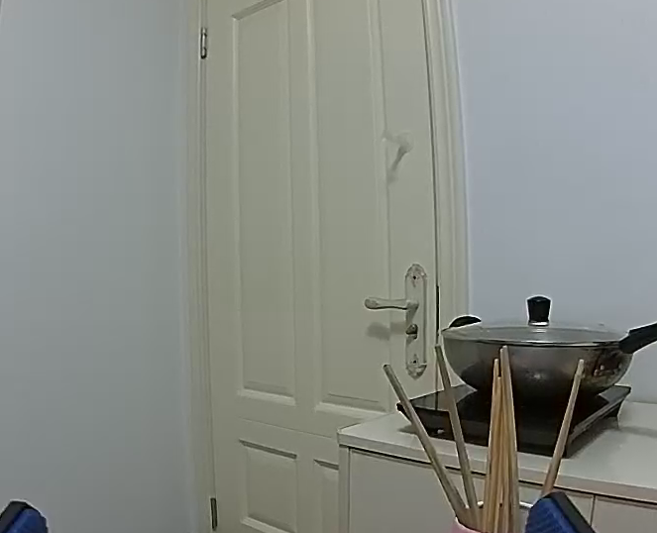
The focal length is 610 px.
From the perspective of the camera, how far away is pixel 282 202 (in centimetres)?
166.9

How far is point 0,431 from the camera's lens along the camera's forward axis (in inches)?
57.80

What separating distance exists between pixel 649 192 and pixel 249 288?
1.12 metres

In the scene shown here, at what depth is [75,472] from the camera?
1630 mm

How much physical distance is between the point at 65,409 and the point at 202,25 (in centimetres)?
129.5

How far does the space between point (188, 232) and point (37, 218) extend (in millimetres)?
506

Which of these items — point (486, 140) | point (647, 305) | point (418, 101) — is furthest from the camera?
point (418, 101)

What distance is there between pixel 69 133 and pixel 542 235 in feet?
4.32

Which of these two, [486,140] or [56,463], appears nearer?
[486,140]

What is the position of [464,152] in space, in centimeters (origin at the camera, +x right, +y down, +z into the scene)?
(29.5, -25.1, 130.1)

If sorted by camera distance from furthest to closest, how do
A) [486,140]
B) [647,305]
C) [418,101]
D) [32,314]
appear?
[32,314], [418,101], [486,140], [647,305]

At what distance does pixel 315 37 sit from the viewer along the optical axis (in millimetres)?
1591

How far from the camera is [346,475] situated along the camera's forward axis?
876 mm

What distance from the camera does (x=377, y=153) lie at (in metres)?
1.46

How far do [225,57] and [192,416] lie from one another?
1.16 m

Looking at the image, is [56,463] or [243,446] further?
[243,446]

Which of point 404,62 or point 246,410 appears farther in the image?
point 246,410

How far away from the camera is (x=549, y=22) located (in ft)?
3.79

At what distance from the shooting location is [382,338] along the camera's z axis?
1.44 m

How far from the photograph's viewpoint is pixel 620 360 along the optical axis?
80.1 centimetres

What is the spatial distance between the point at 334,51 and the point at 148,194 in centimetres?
74.4

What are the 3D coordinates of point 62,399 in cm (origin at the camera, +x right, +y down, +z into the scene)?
(-76.1, 37.2, 161.7)

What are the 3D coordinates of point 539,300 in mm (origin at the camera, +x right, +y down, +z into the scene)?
(336, 49, 938)
